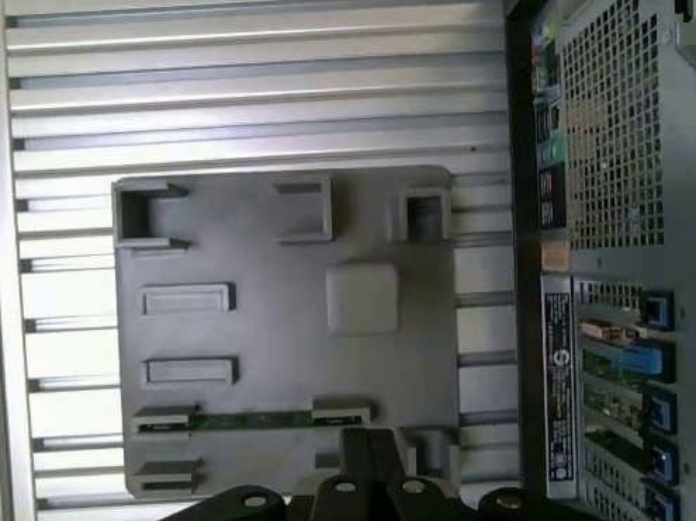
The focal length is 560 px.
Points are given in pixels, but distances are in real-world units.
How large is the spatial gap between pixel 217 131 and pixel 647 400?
0.938 feet

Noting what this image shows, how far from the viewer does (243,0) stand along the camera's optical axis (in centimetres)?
36.4

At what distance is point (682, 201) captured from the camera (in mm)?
212

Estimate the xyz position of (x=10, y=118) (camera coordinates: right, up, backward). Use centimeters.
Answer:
(-22.3, 9.4, -35.6)

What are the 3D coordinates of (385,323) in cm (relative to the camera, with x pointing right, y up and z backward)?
(1.5, -2.5, -21.8)

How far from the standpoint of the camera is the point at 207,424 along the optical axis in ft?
1.107

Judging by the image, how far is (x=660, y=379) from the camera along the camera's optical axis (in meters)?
0.226

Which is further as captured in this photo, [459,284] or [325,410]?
[459,284]

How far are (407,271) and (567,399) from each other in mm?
128

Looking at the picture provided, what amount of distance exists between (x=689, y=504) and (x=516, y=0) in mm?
279

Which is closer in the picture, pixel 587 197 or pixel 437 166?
pixel 587 197

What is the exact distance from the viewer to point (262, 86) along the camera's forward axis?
1.192ft

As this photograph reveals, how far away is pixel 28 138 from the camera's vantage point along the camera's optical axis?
0.358 meters

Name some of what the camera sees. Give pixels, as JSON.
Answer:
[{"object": "grey fixture plate", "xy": [284, 233]}]

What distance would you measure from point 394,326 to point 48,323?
257 mm

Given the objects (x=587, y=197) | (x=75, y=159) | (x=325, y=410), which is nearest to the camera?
(x=587, y=197)

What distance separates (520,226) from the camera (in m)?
0.353

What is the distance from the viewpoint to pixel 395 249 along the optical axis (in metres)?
0.358
